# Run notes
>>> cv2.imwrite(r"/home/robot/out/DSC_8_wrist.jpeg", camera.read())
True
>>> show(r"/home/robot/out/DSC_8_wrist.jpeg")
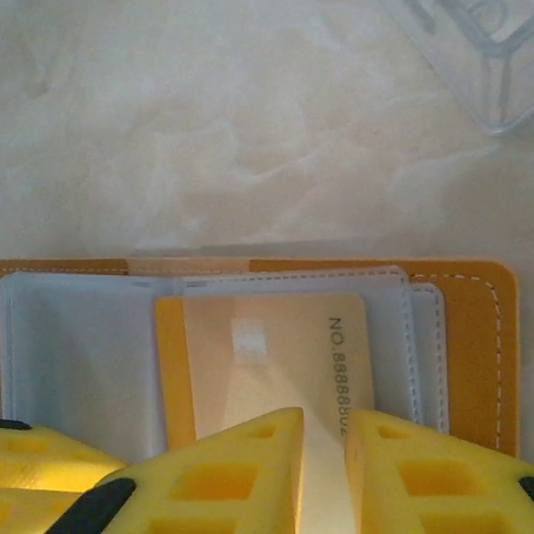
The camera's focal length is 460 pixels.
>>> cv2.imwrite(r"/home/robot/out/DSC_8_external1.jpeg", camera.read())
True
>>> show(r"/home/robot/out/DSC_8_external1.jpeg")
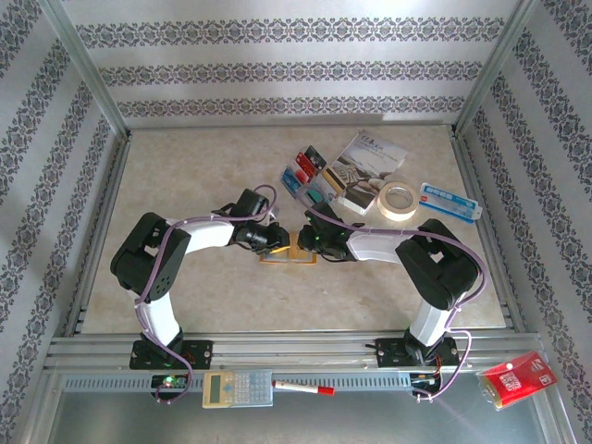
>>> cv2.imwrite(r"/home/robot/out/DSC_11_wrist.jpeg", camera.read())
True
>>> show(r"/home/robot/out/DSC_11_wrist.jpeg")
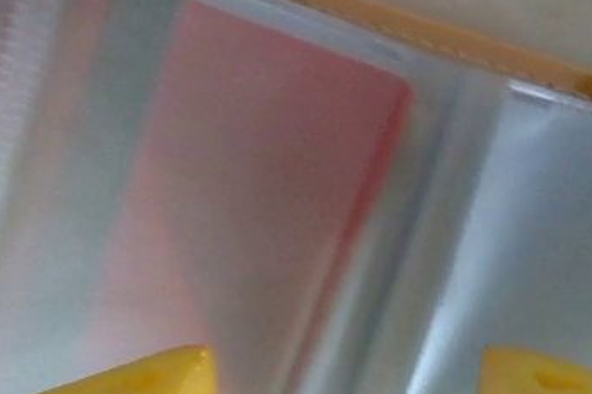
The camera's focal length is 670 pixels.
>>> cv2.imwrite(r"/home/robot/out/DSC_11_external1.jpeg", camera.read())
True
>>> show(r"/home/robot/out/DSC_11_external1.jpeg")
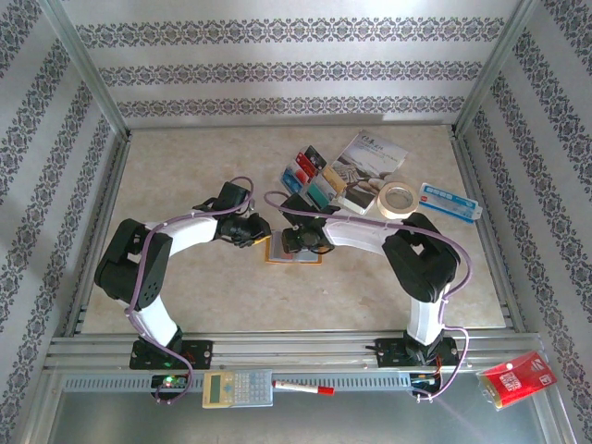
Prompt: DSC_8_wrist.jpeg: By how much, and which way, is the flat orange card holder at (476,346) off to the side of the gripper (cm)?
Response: 2.6 to the right

